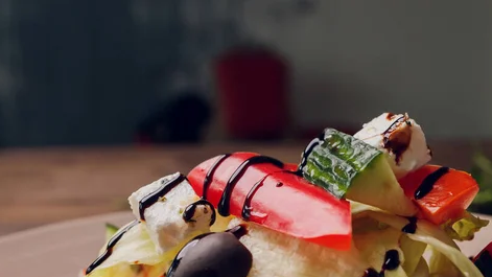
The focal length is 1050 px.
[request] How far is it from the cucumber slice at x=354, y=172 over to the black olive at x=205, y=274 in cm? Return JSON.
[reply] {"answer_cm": 4.7}
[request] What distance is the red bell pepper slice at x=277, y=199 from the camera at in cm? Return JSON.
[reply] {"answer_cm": 26.7}
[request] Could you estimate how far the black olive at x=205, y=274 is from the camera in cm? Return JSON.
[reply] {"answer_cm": 24.7}
